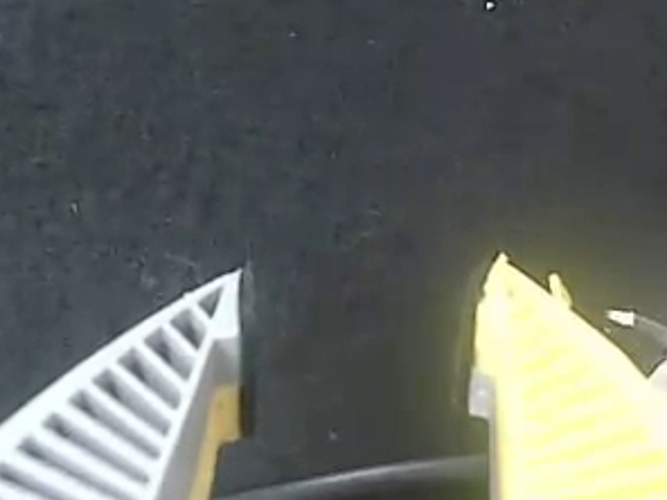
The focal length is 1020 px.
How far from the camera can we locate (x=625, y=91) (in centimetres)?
21.7

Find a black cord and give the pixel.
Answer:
(334, 485)

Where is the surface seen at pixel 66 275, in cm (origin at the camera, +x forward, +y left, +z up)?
(19.2, 4.9, -0.5)

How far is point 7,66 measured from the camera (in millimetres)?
212

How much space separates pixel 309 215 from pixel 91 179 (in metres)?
0.043

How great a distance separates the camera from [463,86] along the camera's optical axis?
215mm

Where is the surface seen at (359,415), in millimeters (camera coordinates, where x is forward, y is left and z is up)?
(183, -5, -29)

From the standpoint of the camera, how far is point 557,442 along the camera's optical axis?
102mm

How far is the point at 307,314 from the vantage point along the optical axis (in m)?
0.191

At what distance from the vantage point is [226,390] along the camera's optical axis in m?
0.115

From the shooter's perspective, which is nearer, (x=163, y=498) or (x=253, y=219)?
(x=163, y=498)

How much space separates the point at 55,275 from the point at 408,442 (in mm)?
71

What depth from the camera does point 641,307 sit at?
19.4 centimetres

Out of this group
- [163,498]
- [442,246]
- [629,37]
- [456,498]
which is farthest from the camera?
[629,37]

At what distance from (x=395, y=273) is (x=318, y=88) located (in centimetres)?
4.5

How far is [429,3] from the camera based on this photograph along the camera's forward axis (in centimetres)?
22.5

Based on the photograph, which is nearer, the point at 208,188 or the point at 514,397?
the point at 514,397
